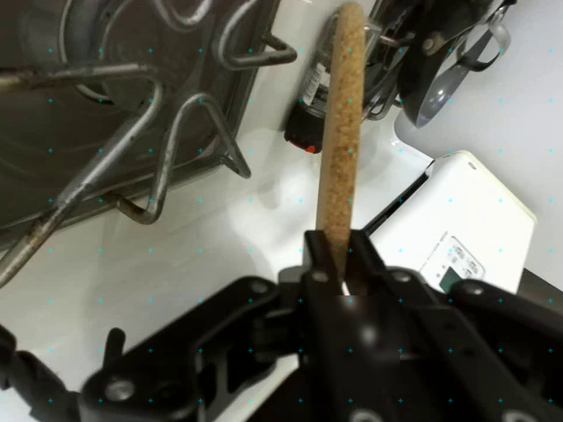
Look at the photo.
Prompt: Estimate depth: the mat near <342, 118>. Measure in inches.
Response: 5.7

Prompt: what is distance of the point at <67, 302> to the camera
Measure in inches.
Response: 10.8

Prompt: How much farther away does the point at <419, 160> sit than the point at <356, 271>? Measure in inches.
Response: 22.2

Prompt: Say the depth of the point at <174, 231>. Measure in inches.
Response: 14.1

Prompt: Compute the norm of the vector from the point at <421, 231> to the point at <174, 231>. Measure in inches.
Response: 10.4

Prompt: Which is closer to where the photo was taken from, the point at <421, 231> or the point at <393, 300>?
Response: point at <393, 300>

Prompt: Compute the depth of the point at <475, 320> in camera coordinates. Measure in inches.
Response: 4.6

